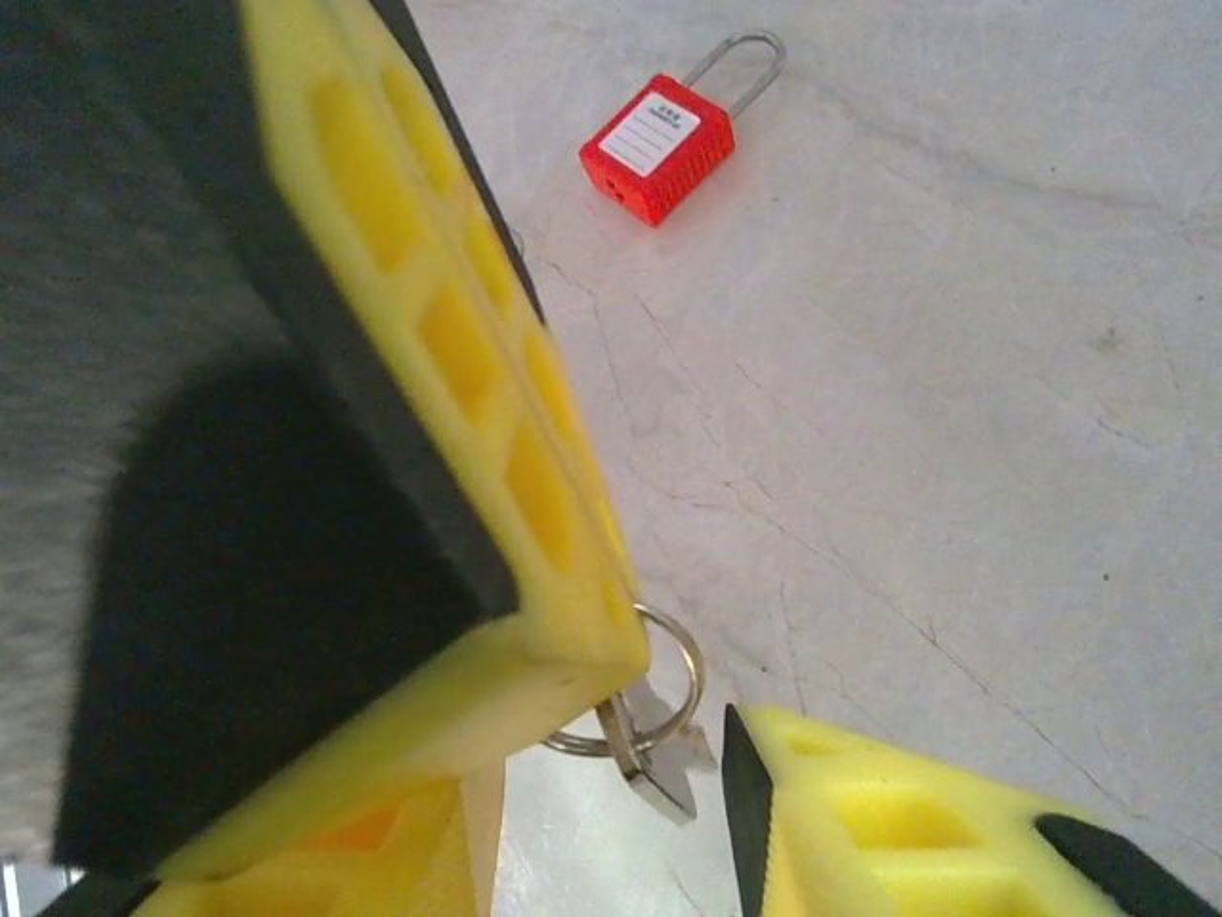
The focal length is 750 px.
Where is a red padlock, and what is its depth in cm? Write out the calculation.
Location: (669, 138)
Edges: (653, 77), (728, 154)
Size in the image = sqrt((728 - 653)**2 + (154 - 77)**2) = 107 px
Physical size ~ 4.1 cm
Depth = focal length * physical size / size in the image = 750 * 4.1 / 107 = 28.7 cm
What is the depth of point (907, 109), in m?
0.27
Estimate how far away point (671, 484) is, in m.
0.25
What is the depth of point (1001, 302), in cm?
23.6
